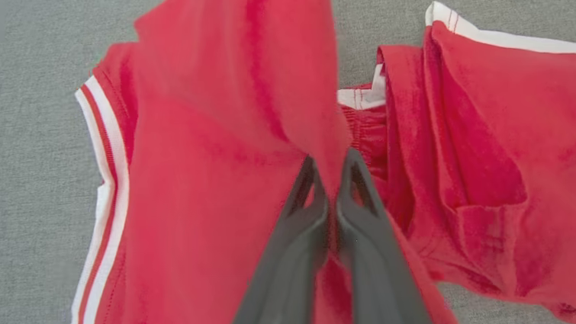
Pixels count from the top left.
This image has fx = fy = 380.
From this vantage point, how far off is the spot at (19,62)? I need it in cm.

approximately 29.9 cm

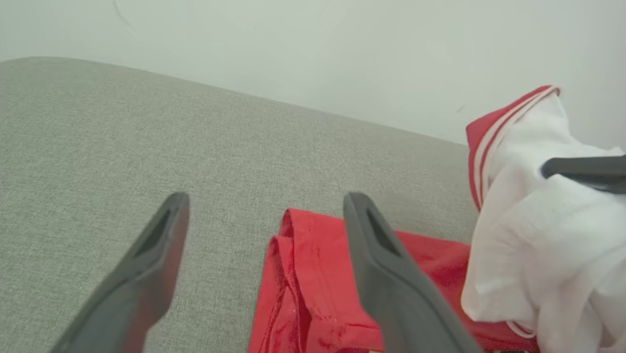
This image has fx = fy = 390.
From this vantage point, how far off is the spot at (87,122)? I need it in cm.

approximately 30.1 cm

